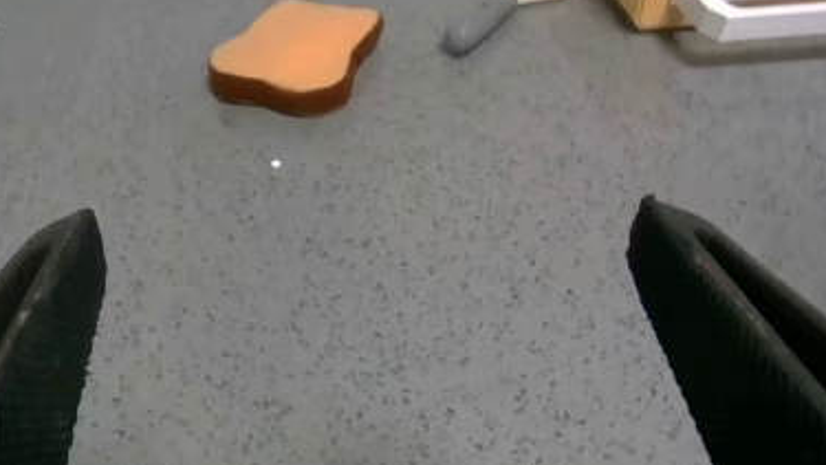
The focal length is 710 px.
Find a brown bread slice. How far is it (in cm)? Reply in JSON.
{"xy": [283, 65], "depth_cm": 46.1}
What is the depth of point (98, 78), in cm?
50.5
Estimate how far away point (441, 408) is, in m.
0.300
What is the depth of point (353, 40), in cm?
47.8
